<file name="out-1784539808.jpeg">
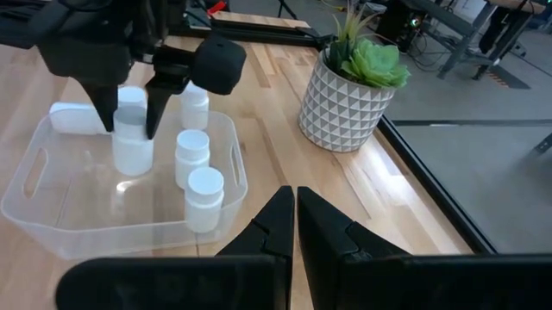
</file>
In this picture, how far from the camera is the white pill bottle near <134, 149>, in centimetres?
28.9 cm
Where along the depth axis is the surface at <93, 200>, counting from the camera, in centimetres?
31.8 cm
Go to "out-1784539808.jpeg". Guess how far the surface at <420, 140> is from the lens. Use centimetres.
215.7 cm
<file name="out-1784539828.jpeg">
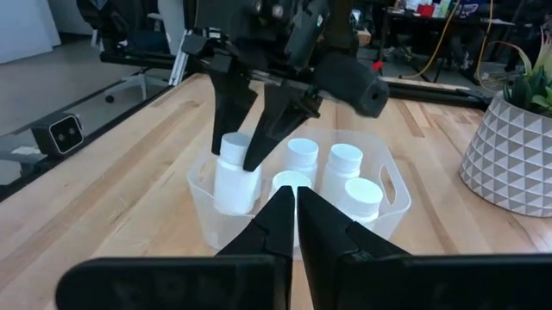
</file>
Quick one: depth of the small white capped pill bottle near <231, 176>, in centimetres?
24.2 cm
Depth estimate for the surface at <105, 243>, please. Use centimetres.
27.4 cm
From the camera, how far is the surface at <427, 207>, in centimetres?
35.7 cm
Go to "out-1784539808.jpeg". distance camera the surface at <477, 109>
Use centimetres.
273.2 cm
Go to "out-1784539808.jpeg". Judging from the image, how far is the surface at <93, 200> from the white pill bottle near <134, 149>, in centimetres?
8.9 cm
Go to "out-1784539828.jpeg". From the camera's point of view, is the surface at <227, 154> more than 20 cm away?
Yes
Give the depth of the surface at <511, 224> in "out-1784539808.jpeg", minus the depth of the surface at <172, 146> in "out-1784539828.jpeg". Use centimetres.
131.1 cm
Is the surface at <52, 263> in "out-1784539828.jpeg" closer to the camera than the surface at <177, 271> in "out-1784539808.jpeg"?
No
